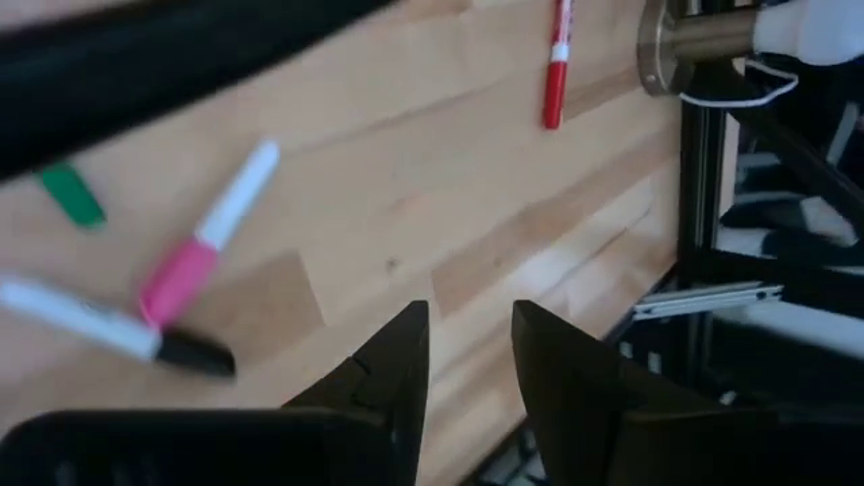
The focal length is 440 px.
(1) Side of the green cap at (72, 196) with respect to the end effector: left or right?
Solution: left
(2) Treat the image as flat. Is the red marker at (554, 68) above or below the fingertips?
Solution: above
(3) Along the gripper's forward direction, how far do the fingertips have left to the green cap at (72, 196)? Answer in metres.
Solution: ~0.049 m
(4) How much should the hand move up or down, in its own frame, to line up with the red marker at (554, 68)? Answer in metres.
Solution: 0.069 m up
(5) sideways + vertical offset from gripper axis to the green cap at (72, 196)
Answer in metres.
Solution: 0.135 m left, 0.021 m up
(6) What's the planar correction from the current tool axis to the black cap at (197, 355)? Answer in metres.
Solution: 0.110 m left, 0.050 m down
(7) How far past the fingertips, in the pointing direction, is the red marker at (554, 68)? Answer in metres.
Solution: ~0.231 m
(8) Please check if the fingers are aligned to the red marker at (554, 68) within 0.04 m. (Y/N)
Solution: N
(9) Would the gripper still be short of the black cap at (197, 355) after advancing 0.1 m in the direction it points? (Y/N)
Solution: N
